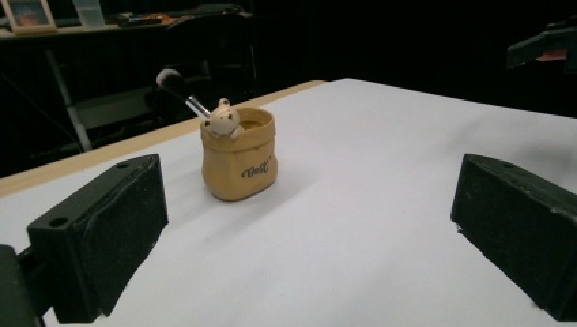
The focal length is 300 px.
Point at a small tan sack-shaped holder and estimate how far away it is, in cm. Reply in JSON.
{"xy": [241, 164], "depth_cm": 29.6}
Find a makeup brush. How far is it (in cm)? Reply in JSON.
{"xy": [181, 91], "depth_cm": 28.4}
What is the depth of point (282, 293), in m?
0.22
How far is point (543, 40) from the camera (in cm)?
32.1
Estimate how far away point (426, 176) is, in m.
0.35
